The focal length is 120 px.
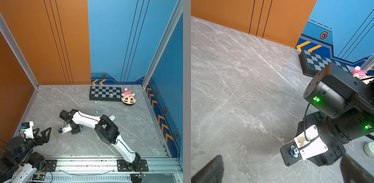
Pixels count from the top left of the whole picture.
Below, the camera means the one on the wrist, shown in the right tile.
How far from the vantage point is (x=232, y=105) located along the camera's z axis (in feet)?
1.134

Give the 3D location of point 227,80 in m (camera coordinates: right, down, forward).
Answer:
(-0.179, -0.034, 0.392)

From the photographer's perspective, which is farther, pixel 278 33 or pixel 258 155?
pixel 278 33

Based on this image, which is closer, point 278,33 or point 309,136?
point 309,136

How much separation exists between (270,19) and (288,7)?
10.3 cm

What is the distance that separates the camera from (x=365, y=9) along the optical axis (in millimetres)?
638

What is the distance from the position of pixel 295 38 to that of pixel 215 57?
0.443 meters

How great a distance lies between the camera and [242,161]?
0.272 m

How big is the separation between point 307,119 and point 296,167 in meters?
0.134

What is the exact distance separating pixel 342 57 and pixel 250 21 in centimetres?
63.9

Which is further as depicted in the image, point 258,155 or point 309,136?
point 258,155

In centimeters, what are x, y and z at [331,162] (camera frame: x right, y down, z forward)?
(9.7, 13.1, 23.5)

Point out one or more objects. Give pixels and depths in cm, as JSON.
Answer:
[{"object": "white oval case", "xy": [372, 149], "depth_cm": 41.3}]

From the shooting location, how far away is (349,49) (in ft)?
2.646

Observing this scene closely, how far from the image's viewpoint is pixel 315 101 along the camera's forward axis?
0.190 metres

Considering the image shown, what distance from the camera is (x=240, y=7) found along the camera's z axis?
0.553 metres

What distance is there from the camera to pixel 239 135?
303 mm

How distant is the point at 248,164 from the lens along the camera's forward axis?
0.895 feet
